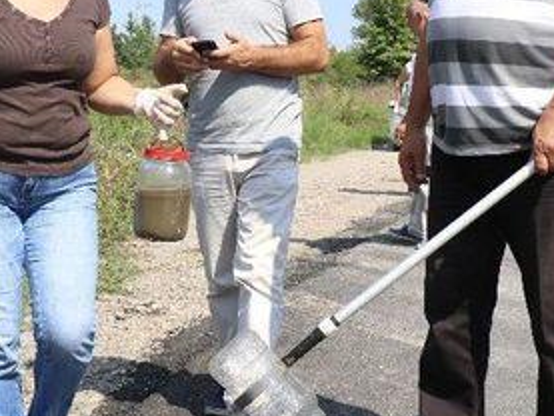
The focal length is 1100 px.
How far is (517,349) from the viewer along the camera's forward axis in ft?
18.4

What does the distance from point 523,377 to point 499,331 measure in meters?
0.85

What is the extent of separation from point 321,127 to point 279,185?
778 inches

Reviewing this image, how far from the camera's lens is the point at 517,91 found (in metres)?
3.45

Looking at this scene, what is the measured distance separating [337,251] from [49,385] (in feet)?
17.9

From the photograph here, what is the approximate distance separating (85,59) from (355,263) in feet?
16.6

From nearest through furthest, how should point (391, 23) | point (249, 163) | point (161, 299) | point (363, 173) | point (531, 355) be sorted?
point (249, 163) < point (531, 355) < point (161, 299) < point (363, 173) < point (391, 23)

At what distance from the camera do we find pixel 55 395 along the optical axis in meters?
3.65

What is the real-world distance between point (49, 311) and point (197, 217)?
1.22 m

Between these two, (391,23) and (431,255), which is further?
(391,23)

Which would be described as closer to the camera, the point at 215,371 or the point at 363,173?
the point at 215,371

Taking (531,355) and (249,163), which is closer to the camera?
(249,163)

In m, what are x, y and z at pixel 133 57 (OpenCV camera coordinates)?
(-5.37, -5.63, 40.68)

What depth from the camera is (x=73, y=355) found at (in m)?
3.53

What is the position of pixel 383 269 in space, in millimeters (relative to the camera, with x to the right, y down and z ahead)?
(772, 442, 8063)

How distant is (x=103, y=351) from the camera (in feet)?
18.1

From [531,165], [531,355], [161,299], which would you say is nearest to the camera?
[531,165]

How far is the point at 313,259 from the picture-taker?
336 inches

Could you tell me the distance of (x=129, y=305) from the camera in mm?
6591

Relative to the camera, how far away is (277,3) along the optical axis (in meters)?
4.35

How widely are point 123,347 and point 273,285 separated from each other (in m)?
1.52

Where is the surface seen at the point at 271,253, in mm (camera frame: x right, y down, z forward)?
(-24, 177, 4365)

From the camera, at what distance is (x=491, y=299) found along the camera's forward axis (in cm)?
377
